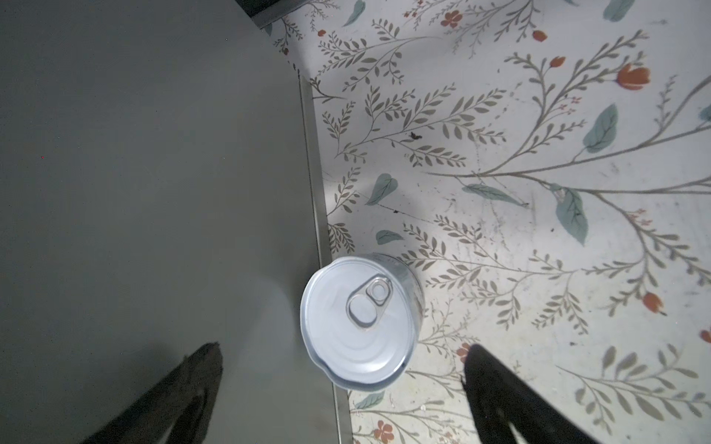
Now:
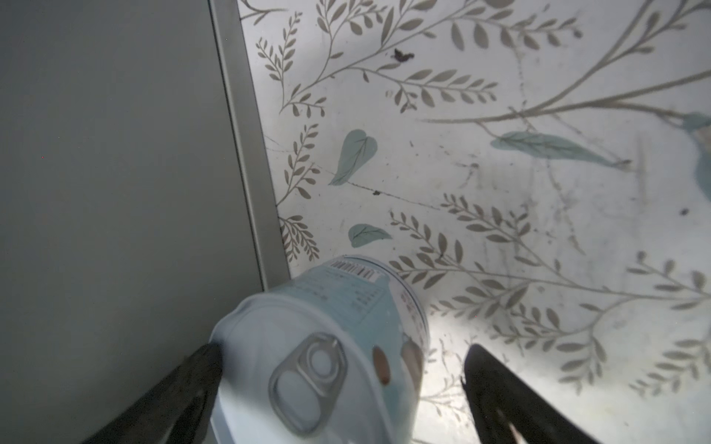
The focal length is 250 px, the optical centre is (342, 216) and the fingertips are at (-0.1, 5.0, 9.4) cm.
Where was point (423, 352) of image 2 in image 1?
[422, 308]
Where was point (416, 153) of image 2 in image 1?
[421, 190]
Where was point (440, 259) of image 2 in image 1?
[432, 252]
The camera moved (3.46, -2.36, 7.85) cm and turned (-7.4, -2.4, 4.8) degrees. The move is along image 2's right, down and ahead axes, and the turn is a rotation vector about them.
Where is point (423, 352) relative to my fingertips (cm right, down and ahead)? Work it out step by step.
Match in image 1: (422, 308)
Lens distortion: small
Corrected for the turn = (422, 308) rotated by (7.4, 2.4, -4.8) degrees = (437, 267)
Disparity in y = 267 - 352 = -85 px
Pixels from centre = 267 - 216 = 51 px
Depth = (focal length * move down - pixels from centre * move ahead) / disparity = (250 * (-2.36) - 51 * 7.85) / (-85) = (-590 - 400.35) / (-85) = -990.35 / (-85) = 11.7 cm
Right of the camera: about 3.8 cm
Down from the camera: about 6.0 cm
Offset = (right, down, depth) - fingertips = (3.8, 6.0, 11.7) - (-0.1, 5.0, 9.4) = (3.9, 1.0, 2.3) cm
Would closing now pinch that exact spot? maybe
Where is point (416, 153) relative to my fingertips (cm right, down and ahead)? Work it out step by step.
Match in image 1: (421, 190)
Lens distortion: small
Corrected for the turn = (421, 190) rotated by (7.4, 2.4, -4.8) degrees = (431, 149)
Disparity in x = 431 - 416 = 15 px
Pixels from centre = 431 - 342 = 89 px
Depth = (focal length * move right - pixels from centre * move ahead) / disparity = (250 * 3.46 - 89 * 7.85) / 15 = (865 - 698.65) / 15 = 166.35 / 15 = 11.1 cm
Right of the camera: about 3.3 cm
Down from the camera: about -2.6 cm
Offset = (right, down, depth) - fingertips = (3.3, -2.6, 11.1) - (-0.1, 5.0, 9.4) = (3.4, -7.6, 1.7) cm
Would closing now pinch that exact spot? no
